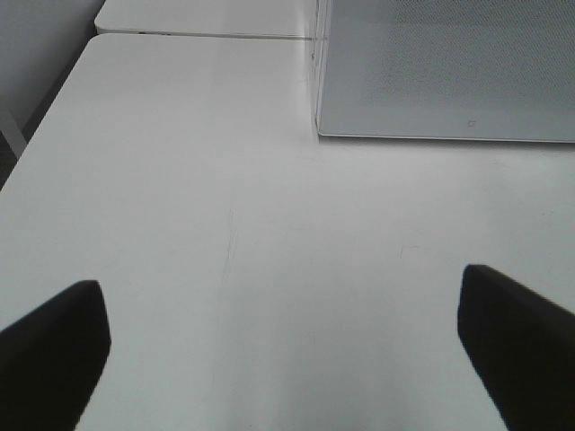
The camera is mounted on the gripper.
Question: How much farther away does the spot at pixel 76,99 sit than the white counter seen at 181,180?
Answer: Approx. 10.1 cm

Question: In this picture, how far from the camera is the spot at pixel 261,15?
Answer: Approx. 75.7 cm

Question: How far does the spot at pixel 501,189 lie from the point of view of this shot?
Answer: Approx. 48.5 cm

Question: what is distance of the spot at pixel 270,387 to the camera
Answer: Approx. 34.3 cm

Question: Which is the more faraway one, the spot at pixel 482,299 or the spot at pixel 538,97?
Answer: The spot at pixel 538,97

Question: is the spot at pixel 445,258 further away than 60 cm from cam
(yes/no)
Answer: No

